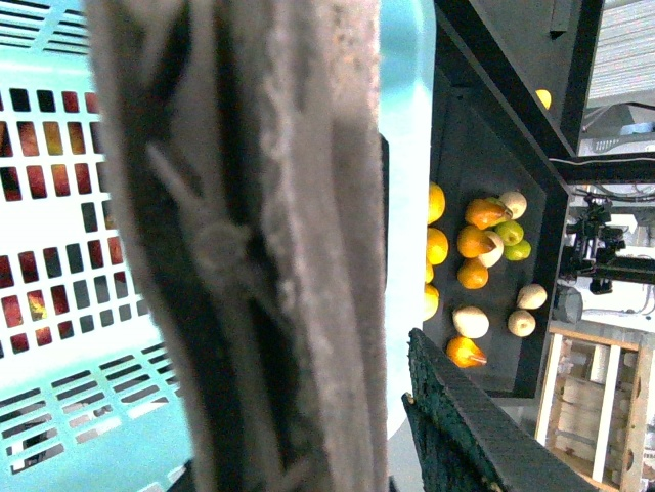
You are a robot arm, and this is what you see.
**Question:** From the camera's viewpoint, is point [16, 233] closer in than point [425, 464]? Write 1 for yes and 0 for no.
**Answer:** 0

**Question:** From the camera's viewpoint, is point [38, 411] closer in than point [72, 325]? Write 1 for yes and 0 for no.
**Answer:** 1

**Question:** From the camera's viewpoint, is point [44, 425] closer in than point [83, 165]? Write 1 for yes and 0 for no.
**Answer:** 1

**Question:** Between point [459, 453] and point [83, 165], how far is it? Tell me briefly.
**Answer:** The distance from point [83, 165] to point [459, 453] is 30.1 cm.

